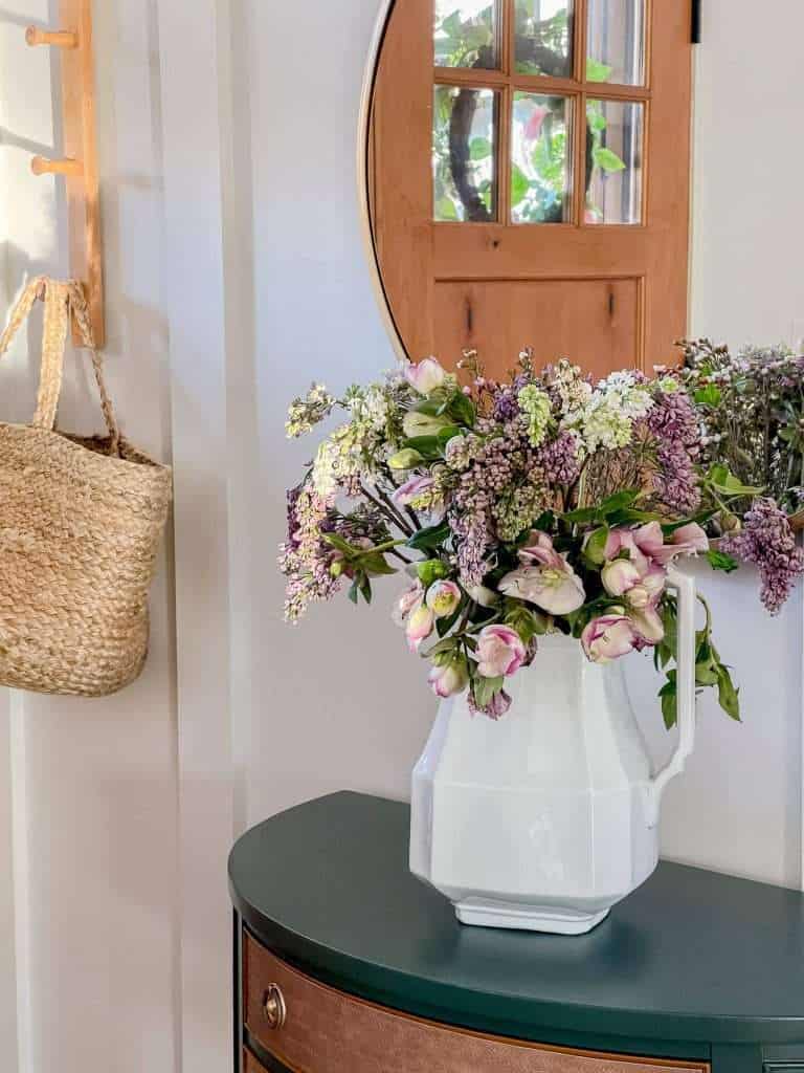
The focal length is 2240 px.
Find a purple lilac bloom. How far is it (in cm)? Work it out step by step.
Location: (488, 491)
Endpoints: (460, 579), (518, 414)
Span in pixels = √((518 - 460)² + (579 - 414)²) = 175 px
Actual span ≈ 12.6 cm
Distance from the camera = focal length · actual span / span in pixels = 2240 · 12.6 / 175 = 161.3 cm
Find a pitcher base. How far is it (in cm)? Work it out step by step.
Location: (528, 918)
Endpoints: (455, 912), (601, 923)
Span in pixels = √((601 - 455)² + (923 - 912)²) = 146 px
Actual span ≈ 11.3 cm
Distance from the camera = focal length · actual span / span in pixels = 2240 · 11.3 / 146 = 173.4 cm
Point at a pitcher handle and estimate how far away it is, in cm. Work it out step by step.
Location: (682, 691)
Endpoints: (654, 826), (690, 577)
Span in pixels = √((690 - 654)² + (826 - 577)²) = 252 px
Actual span ≈ 19.1 cm
Distance from the camera = focal length · actual span / span in pixels = 2240 · 19.1 / 252 = 169.8 cm
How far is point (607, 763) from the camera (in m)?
1.711
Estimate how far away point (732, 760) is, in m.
1.867
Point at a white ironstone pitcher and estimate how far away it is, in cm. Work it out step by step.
Location: (545, 791)
Endpoints: (459, 917), (694, 582)
Span in pixels = √((694 - 459)² + (917 - 582)²) = 409 px
Actual span ≈ 31.3 cm
Distance from the camera = focal length · actual span / span in pixels = 2240 · 31.3 / 409 = 171.4 cm
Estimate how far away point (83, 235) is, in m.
2.398
